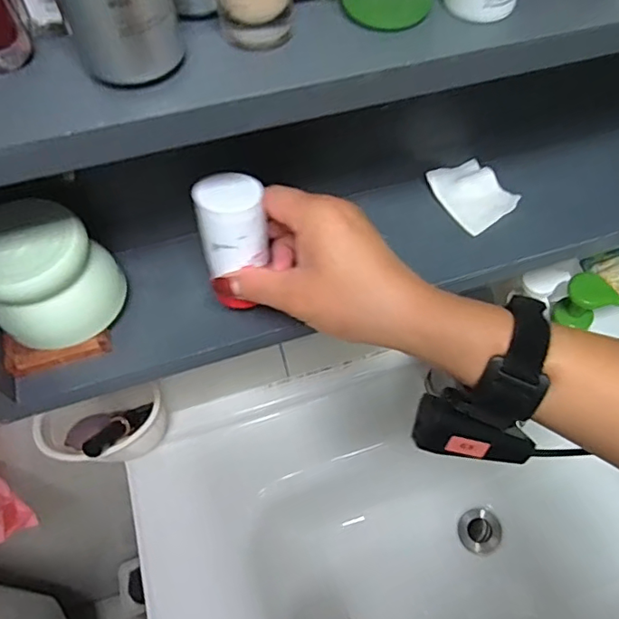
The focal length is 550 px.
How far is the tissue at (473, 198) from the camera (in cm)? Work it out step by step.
Endpoints: (428, 170), (487, 230)
Physical size ~ 6.4 cm
Size in the image = sqrt((487 - 428)**2 + (230 - 170)**2) = 84 px
Distance from the camera = focal length * physical size / size in the image = 550 * 6.4 / 84 = 41.9 cm
